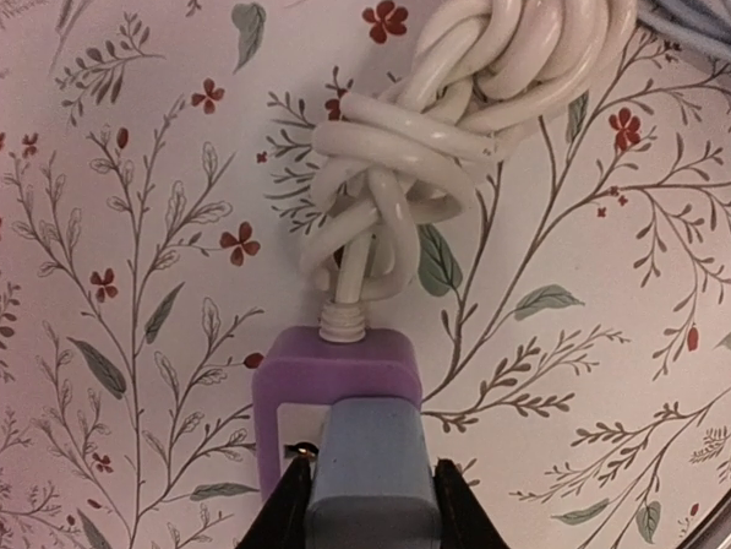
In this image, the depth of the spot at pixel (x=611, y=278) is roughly 14 cm.
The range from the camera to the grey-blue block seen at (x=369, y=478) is 8 cm.
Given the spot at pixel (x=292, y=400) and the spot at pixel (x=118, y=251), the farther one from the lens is the spot at pixel (x=118, y=251).
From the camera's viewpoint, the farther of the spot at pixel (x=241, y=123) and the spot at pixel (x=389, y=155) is the spot at pixel (x=241, y=123).
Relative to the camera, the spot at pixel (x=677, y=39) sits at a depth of 12 cm.
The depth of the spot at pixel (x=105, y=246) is 14 cm.
